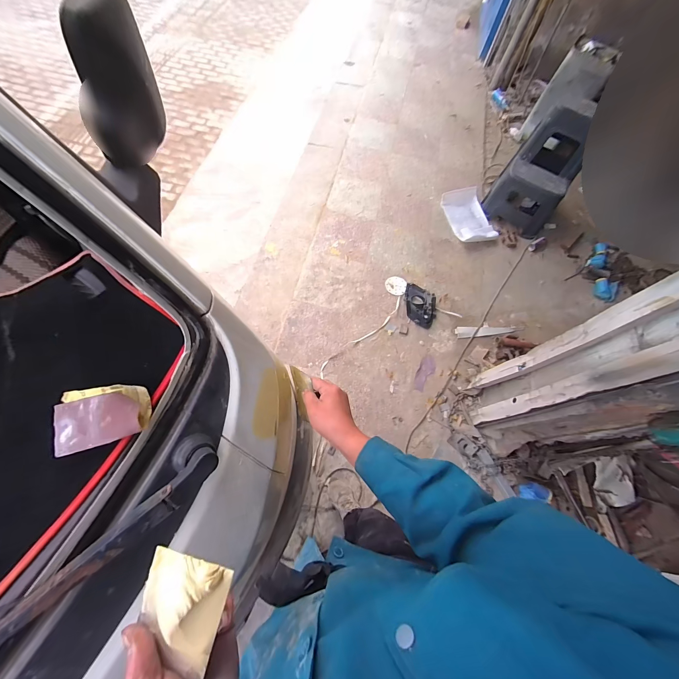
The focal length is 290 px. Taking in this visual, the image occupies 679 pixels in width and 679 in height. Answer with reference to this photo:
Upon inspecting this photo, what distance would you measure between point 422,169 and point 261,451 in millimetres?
2572

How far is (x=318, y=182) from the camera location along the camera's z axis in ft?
7.15

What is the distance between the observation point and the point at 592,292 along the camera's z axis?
1.96 m

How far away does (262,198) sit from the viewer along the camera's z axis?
211.5 cm

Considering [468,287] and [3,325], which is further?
[468,287]

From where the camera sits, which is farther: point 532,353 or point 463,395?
point 463,395

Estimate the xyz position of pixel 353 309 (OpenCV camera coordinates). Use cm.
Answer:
(8.7, -18.3, 176.7)

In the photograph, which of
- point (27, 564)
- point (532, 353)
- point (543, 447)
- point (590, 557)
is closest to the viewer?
point (590, 557)

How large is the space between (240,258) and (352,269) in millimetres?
751

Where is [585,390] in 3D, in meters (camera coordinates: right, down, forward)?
(0.766, 0.160, 0.902)

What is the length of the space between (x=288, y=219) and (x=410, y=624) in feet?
6.96

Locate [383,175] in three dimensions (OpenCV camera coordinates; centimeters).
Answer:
(34.4, -128.4, 226.6)

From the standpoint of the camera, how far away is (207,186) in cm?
225.0

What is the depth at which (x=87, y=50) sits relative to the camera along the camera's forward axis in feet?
1.27

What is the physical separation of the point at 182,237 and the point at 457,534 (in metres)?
2.39

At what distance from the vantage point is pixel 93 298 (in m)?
0.45

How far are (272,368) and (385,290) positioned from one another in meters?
1.43

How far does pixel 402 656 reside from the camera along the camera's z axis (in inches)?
8.47

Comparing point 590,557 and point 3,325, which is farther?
point 3,325

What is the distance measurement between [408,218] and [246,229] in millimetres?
1181

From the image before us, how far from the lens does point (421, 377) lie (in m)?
1.64

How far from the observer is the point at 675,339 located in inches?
28.75

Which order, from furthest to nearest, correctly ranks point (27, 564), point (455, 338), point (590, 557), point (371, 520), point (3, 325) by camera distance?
point (455, 338), point (371, 520), point (3, 325), point (27, 564), point (590, 557)
